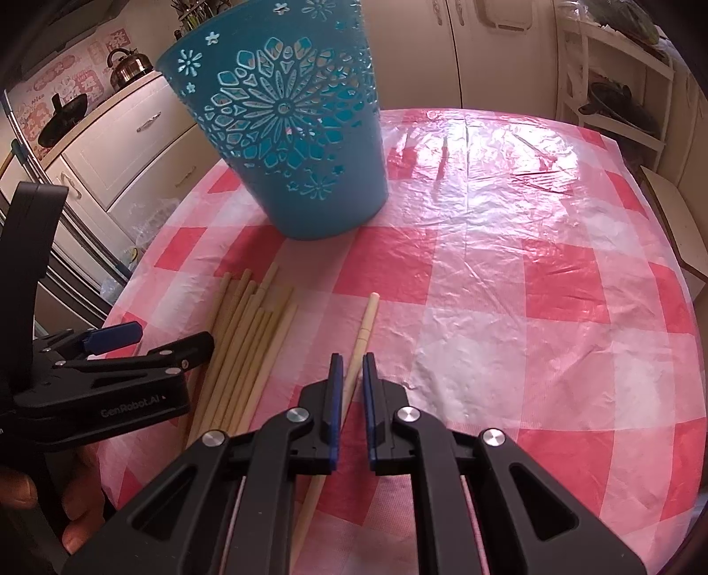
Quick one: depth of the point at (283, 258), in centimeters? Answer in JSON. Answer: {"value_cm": 18.9}
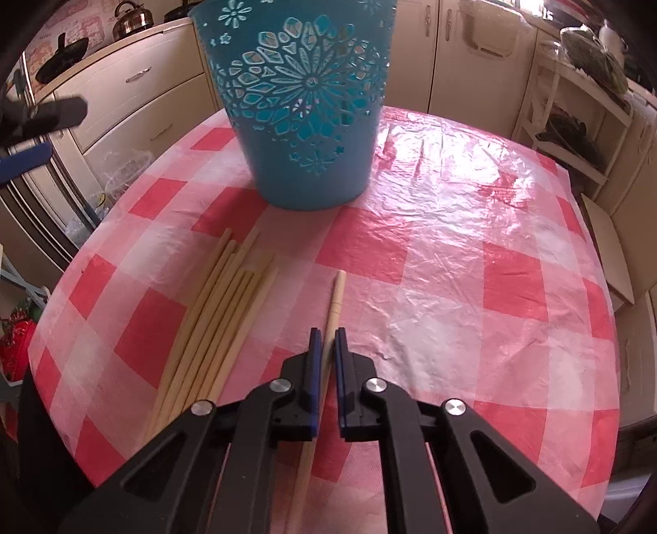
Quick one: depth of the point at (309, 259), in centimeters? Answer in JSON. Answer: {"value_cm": 16.1}
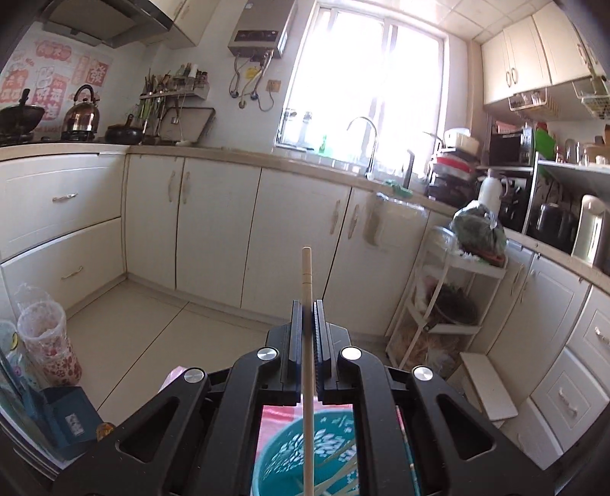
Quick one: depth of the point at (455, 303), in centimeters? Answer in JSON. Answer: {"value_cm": 88.0}
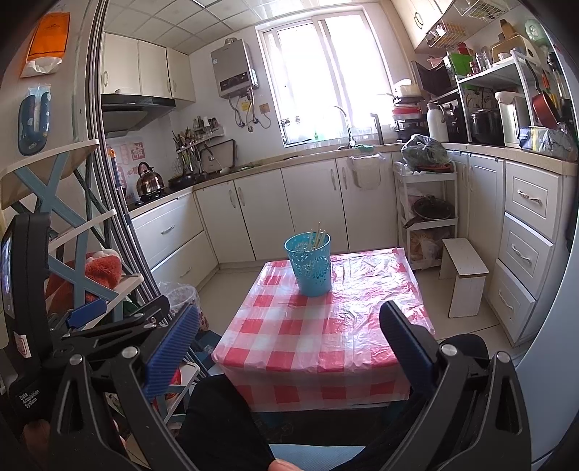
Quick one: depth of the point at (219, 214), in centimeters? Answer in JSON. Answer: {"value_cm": 169.8}
